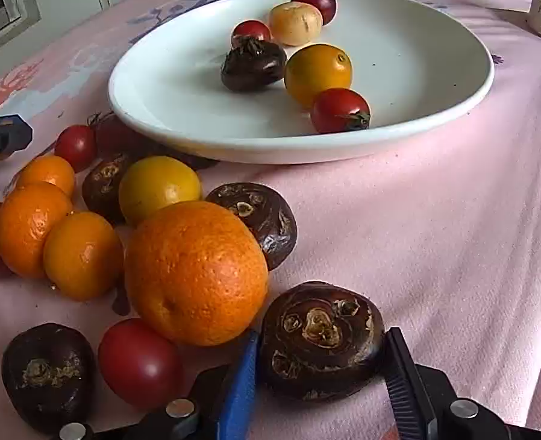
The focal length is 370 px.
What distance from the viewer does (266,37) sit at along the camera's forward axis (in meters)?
0.25

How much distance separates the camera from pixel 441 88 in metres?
0.21

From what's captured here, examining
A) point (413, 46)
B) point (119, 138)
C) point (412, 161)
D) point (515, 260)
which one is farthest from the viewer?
point (413, 46)

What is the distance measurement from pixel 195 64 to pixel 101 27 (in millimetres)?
277

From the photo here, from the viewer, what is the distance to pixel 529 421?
90mm

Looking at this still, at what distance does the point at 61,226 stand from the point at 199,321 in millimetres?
80

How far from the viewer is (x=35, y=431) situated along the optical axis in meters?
0.11

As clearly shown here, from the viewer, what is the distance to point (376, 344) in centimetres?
10.3

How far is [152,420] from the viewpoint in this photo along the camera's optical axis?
2.85 inches

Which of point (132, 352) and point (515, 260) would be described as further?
point (515, 260)

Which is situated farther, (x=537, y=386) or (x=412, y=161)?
(x=412, y=161)

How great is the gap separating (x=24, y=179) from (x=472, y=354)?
0.23 m

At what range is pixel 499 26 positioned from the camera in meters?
0.32

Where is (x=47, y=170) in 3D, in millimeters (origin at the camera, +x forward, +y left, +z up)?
(179, 125, 29)

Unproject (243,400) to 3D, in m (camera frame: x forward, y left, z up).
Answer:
(0.091, 0.008, -0.048)

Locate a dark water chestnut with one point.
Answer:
(321, 347)

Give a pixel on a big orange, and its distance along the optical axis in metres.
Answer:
(195, 270), 0.103 metres

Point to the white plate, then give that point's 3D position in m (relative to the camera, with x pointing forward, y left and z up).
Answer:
[412,52], at (0.252, -0.105, 0.132)

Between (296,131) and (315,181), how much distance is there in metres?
0.04

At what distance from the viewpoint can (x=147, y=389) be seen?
10.6cm
